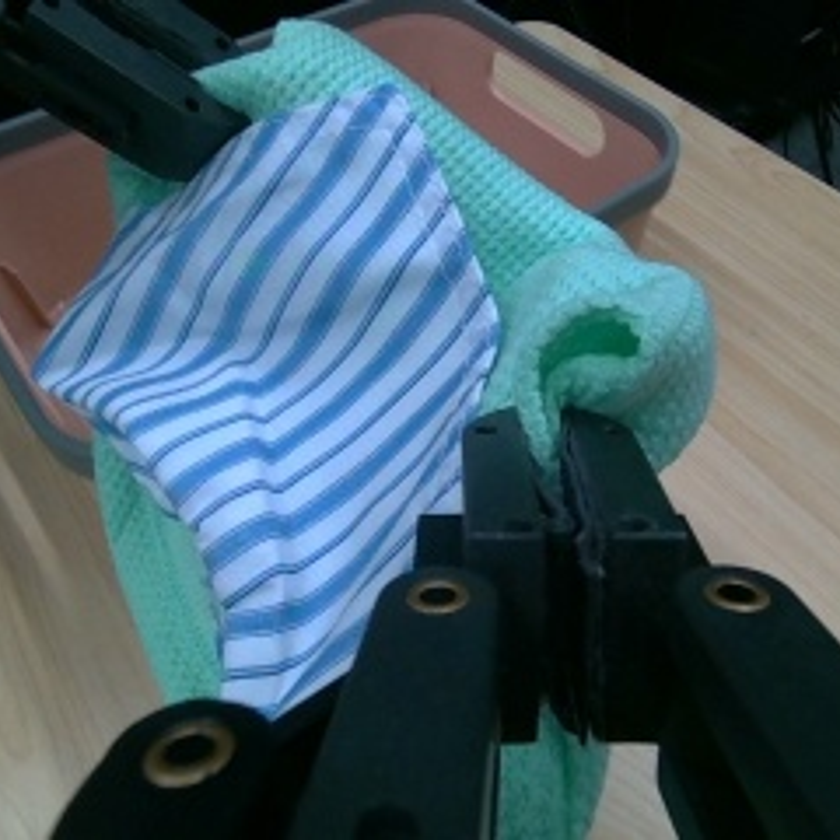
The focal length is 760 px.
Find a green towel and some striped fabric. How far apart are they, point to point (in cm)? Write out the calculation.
Green towel: at (607, 313), depth ≈ 11.6 cm
Striped fabric: at (271, 348), depth ≈ 15.2 cm
Gap across the image ≈ 6.1 cm
Depth gap = 15.2 - 11.6 = 3.6 cm
Straight-line distance = √(gap across the image² + depth gap²) = √(6.1² + 3.6²) = 7.1 cm
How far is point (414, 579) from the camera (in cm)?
7.2
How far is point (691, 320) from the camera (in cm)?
11.8
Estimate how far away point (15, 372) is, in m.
0.236
